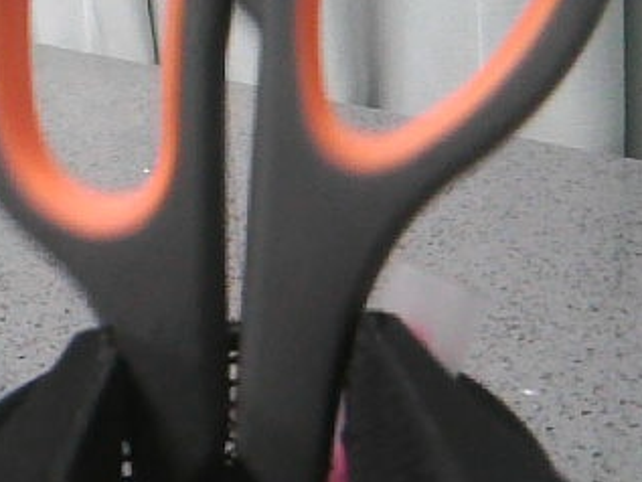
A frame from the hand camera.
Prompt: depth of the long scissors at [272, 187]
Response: ~3.9 inches

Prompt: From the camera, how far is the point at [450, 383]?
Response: ~3.8 inches

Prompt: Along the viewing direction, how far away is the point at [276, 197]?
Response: ~3.9 inches

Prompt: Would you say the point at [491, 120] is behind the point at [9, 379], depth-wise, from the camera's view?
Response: No

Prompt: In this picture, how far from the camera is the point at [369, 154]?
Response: ~3.9 inches

